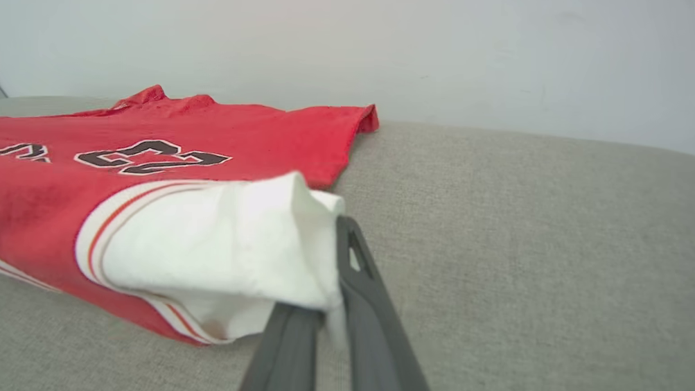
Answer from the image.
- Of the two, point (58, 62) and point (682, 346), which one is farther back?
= point (58, 62)
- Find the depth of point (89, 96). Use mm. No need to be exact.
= 717
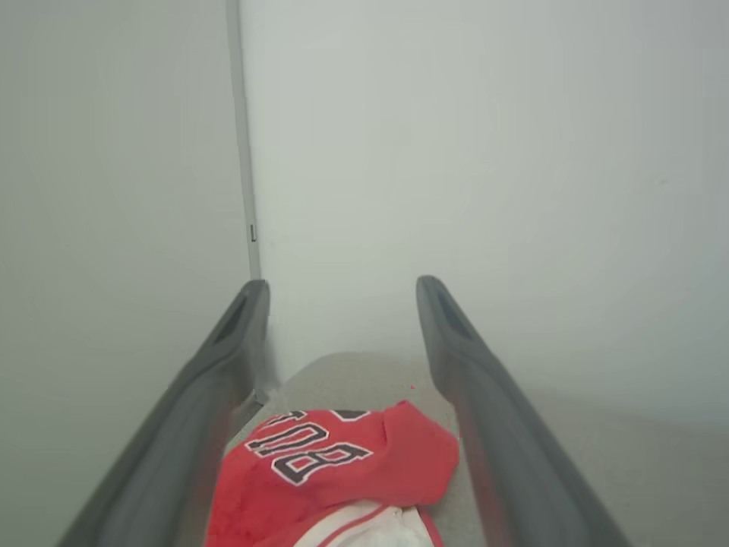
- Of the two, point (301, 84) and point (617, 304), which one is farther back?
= point (301, 84)
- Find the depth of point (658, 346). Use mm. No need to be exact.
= 549
